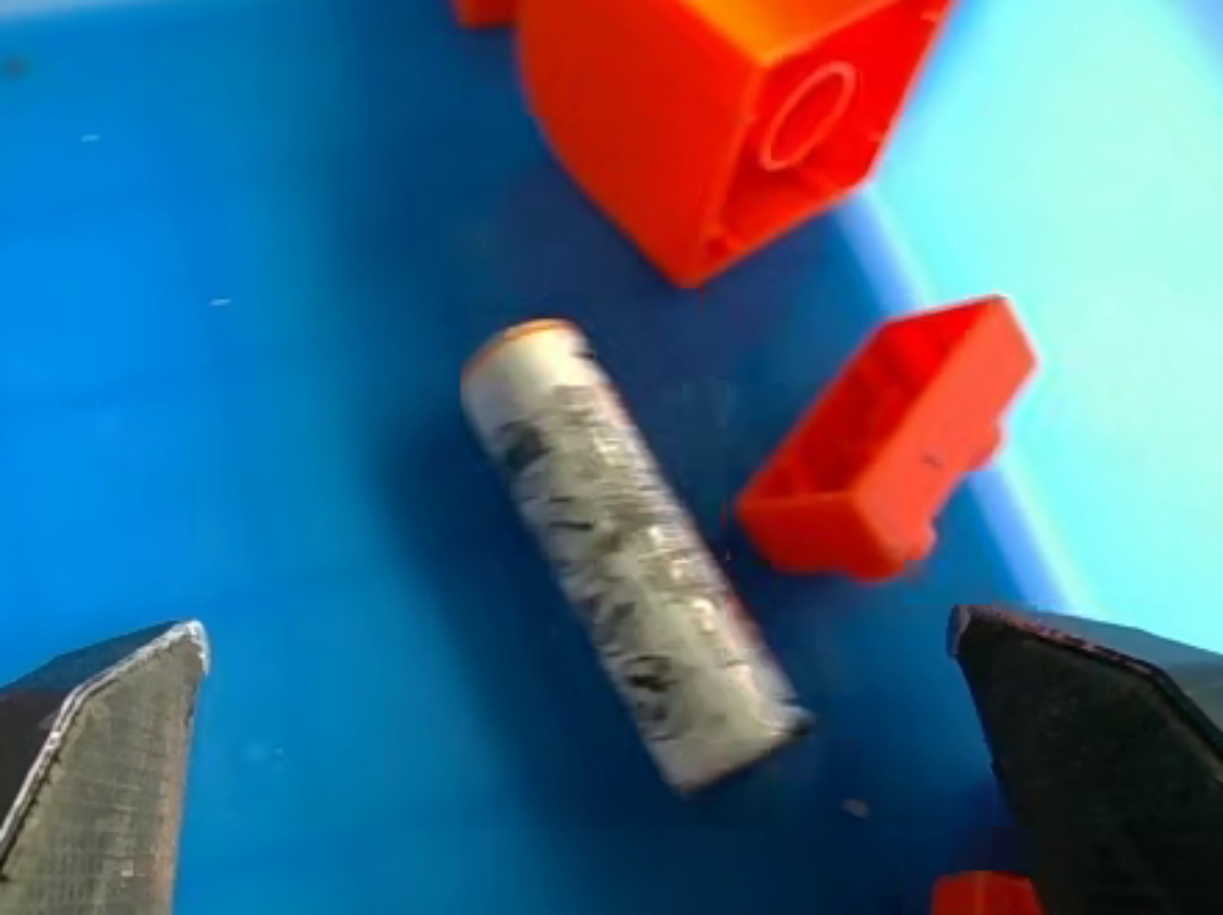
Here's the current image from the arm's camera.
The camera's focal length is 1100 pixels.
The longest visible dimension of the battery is 0.05 m.
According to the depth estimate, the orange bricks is 0.11 m from the camera.
